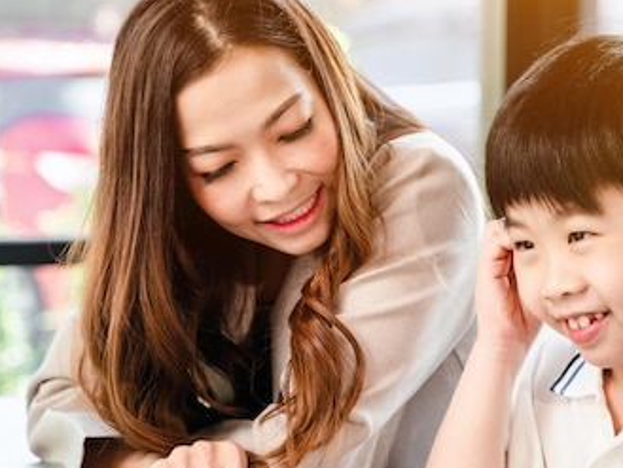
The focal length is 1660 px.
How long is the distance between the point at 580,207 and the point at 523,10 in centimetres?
197

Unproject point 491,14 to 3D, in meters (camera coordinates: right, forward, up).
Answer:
(0.37, 3.46, 0.45)

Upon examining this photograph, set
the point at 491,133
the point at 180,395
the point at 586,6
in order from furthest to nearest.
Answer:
1. the point at 586,6
2. the point at 180,395
3. the point at 491,133

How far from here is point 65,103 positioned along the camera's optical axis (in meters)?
3.46

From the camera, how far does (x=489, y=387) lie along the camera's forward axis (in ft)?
5.36

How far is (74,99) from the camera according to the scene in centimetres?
346

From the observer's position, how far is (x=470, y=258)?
1828mm

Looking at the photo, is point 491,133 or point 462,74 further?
point 462,74

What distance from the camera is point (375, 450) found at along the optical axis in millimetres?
1823

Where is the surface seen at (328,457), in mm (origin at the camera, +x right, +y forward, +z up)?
(17, 1679, -226)

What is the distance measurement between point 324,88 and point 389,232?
0.17 meters

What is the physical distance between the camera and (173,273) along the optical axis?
1.88 metres

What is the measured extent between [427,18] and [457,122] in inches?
9.1

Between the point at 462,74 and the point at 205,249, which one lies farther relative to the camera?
the point at 462,74

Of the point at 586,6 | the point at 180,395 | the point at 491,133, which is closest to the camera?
the point at 491,133

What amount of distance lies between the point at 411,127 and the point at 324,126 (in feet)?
0.63

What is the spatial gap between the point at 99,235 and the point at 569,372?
550 mm

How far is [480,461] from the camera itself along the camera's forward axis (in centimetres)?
162

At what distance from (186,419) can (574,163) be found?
62cm

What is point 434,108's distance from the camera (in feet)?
11.6

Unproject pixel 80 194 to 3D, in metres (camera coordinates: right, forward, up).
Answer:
(-0.48, 3.46, 0.08)

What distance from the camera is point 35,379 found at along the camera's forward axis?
2.00m
